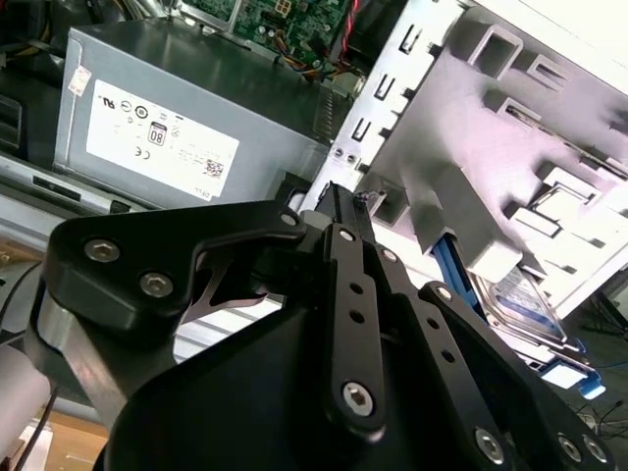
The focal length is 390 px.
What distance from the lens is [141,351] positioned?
7.2 centimetres

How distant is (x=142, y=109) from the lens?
0.201 m

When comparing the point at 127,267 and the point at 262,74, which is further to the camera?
the point at 262,74

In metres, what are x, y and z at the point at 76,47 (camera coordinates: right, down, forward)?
(-0.115, -0.090, 0.186)

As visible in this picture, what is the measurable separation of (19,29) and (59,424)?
84.1 centimetres

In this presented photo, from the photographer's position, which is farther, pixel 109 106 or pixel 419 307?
pixel 109 106

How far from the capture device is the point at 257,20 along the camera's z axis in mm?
298

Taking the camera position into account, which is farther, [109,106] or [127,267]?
[109,106]

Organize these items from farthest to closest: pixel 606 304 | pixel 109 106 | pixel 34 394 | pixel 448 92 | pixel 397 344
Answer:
pixel 606 304
pixel 34 394
pixel 448 92
pixel 109 106
pixel 397 344

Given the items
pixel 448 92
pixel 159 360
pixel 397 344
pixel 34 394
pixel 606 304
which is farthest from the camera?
pixel 606 304

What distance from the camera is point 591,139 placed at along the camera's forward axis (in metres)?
0.344

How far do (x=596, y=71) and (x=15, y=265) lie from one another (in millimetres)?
615

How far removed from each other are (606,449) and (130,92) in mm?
226

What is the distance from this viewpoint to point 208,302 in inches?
3.94

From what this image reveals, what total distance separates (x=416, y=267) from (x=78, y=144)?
1.123 ft

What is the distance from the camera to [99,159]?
216mm

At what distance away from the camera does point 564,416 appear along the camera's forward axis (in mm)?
84

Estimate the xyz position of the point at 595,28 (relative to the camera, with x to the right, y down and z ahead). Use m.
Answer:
(0.223, -0.162, 0.304)

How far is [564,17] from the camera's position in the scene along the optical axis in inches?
11.84

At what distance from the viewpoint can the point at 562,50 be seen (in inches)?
12.30

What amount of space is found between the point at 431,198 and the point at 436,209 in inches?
0.46

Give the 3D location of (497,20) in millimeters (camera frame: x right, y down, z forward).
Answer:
(146, -168, 302)

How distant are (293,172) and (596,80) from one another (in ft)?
0.924
